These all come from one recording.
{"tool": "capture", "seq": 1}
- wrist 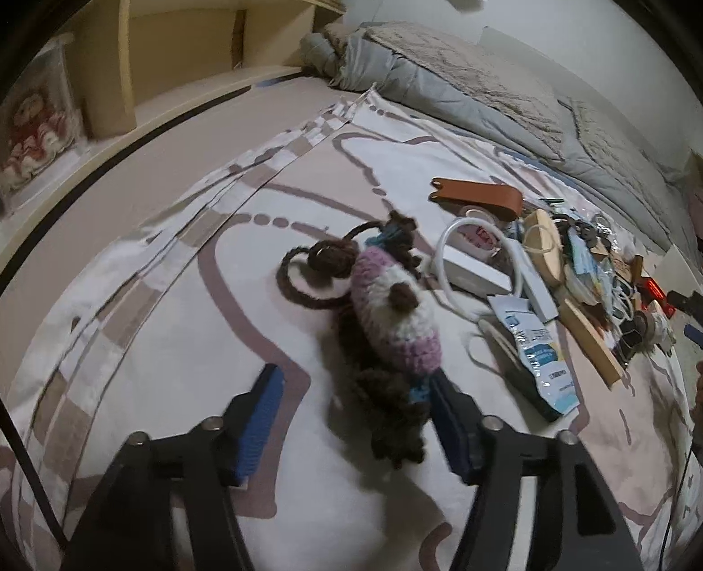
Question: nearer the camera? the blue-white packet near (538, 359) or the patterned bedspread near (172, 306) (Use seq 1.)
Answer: the patterned bedspread

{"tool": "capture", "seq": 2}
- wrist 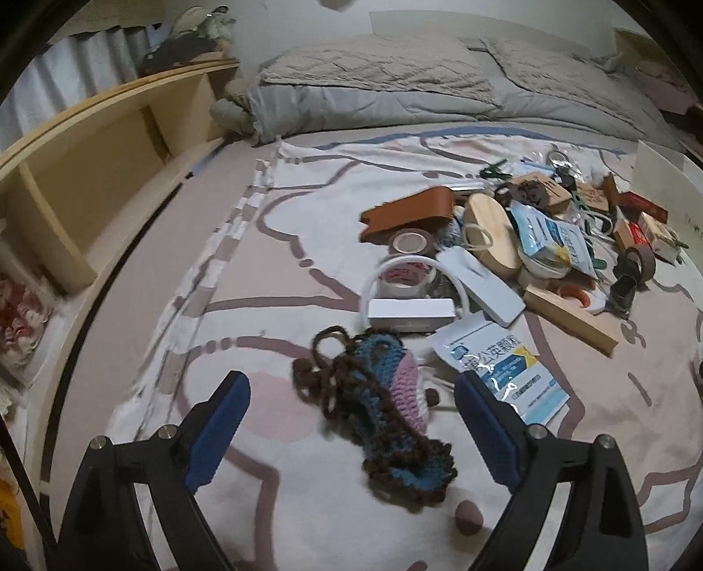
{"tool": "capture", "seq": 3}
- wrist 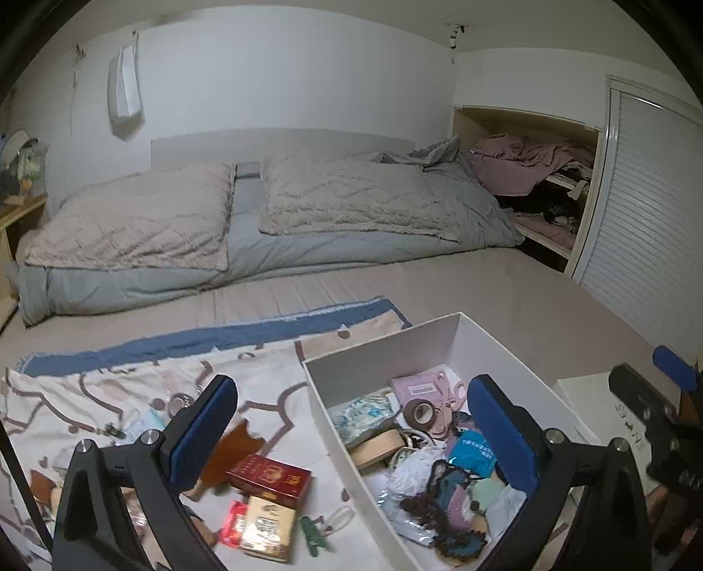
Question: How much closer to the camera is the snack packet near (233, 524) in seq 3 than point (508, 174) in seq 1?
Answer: 0.175 metres

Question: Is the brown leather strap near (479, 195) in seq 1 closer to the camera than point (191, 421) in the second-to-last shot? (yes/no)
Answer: no

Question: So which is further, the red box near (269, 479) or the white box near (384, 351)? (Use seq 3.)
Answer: the white box

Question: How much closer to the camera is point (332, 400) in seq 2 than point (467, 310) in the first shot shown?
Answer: 0.034 metres

